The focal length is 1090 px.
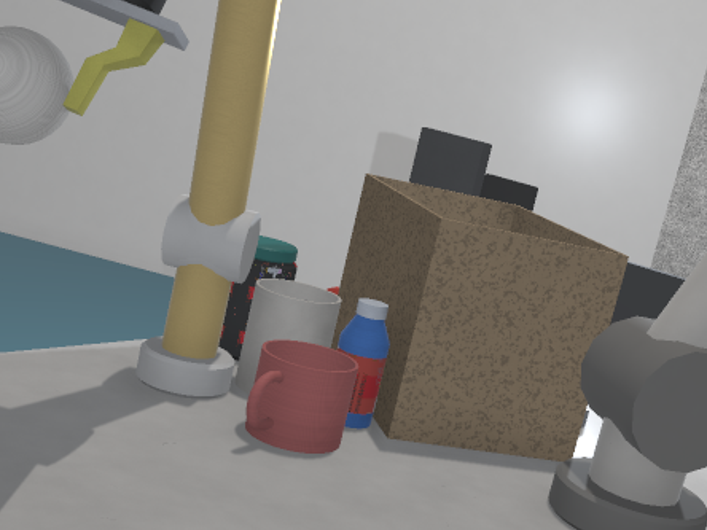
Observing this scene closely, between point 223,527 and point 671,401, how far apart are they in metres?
0.38

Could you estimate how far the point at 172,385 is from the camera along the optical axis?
1.03m

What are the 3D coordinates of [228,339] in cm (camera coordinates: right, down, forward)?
(-13.5, 8.2, 119.3)

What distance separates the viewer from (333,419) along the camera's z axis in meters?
0.97

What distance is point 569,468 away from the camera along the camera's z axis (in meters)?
0.97

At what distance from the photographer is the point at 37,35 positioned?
1.747ft

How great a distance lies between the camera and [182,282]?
3.417 feet

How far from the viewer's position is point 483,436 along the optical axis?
107.7cm

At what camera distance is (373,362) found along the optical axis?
41.38 inches

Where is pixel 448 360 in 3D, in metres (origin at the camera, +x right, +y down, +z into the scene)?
(0.091, 0.092, 1.050)

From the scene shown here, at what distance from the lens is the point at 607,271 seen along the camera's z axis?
1.07 metres

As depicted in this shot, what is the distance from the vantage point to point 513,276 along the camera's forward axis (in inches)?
41.17

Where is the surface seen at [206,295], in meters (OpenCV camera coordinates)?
(-0.139, 0.029, 1.038)
